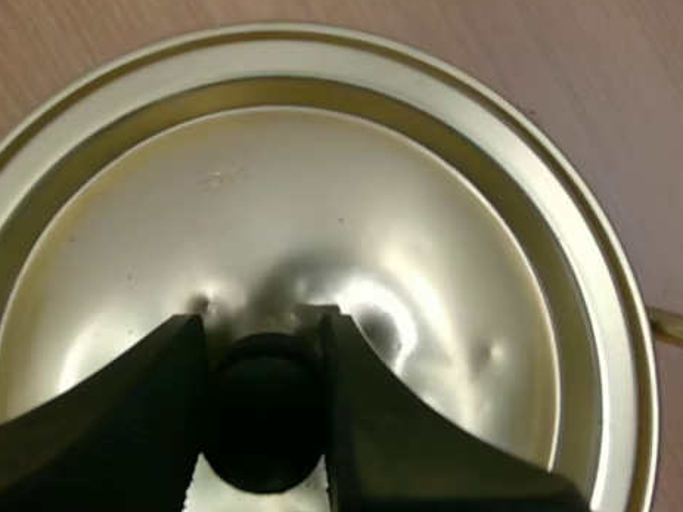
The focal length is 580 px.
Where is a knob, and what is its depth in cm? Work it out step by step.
Position in the image: (266, 416)
Edge pixels: (264, 334), (264, 493)
Span in the image = 493 - 334 = 159 px
Real span ~ 3.0 cm
Distance = focal length * real span / span in the image = 580 * 3.0 / 159 = 10.9 cm
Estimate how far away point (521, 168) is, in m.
0.14
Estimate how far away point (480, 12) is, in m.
0.22
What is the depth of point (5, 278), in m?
0.14
